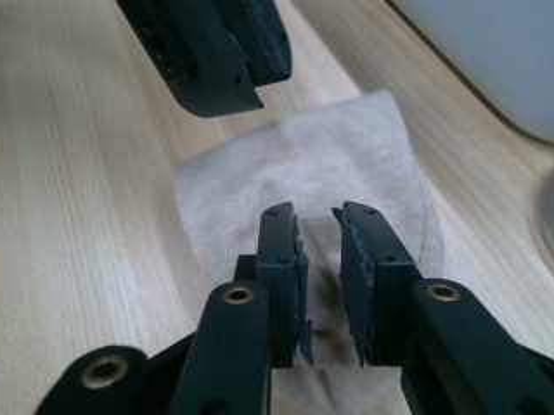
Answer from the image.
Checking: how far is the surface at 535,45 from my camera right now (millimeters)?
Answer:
around 131 mm
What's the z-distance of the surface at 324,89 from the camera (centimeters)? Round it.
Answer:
around 18 cm
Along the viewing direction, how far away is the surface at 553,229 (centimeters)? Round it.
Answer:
around 14 cm
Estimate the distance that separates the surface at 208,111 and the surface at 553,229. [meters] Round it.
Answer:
around 0.13 m
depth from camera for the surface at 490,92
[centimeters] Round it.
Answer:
around 16 cm
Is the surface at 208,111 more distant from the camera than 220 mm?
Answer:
no
